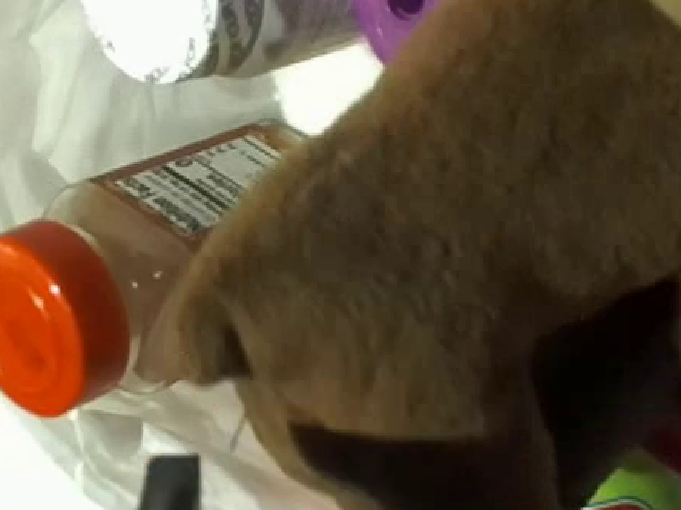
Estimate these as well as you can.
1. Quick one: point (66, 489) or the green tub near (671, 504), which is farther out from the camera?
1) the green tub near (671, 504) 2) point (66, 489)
2
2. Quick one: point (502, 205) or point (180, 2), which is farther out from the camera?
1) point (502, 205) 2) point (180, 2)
2
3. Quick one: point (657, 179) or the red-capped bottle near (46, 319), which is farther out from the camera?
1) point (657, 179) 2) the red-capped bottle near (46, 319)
2
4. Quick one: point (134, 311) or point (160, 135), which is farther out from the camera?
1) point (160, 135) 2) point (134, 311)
1
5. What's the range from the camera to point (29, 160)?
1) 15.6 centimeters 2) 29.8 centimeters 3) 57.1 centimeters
2
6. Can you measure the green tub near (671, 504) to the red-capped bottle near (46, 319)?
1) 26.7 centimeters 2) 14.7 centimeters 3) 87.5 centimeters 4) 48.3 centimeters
2
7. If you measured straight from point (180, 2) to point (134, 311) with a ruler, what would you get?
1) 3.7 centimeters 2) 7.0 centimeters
2
